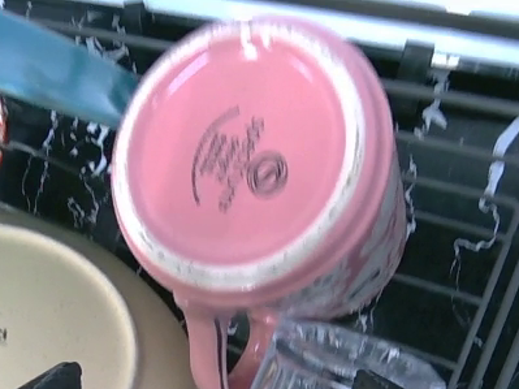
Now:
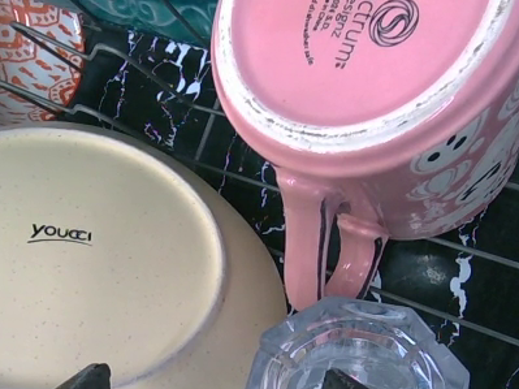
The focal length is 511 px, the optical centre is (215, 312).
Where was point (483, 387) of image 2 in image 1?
out of view
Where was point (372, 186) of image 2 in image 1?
[258, 310]
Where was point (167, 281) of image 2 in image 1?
hidden
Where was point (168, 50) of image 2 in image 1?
[89, 128]
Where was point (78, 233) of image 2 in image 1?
out of view
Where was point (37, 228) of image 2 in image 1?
out of view
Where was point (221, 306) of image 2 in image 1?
out of view
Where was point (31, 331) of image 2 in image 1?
out of view
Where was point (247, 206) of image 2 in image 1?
hidden
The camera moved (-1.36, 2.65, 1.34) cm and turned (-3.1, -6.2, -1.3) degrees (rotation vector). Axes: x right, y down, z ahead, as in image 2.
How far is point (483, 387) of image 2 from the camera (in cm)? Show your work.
In image 1: out of view, so can't triangulate
Estimated depth ≈ 23.3 cm
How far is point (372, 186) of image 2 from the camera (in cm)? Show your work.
In image 1: (258, 310)
Lens distortion: small
Without the rotation = (258, 310) rotated by (3.1, 6.2, 1.3) degrees = (315, 284)
Disparity in y = 284 − 186 = 98 px
Pixels from centre = 284 − 312 = -28 px
Depth = (focal length × move down − pixels from centre × move ahead) ÷ disparity = (511 × 2.65 − (-28) × 1.34) ÷ 98 = (1354.15 − (-37.52)) ÷ 98 = 1391.67 ÷ 98 = 14.2 cm
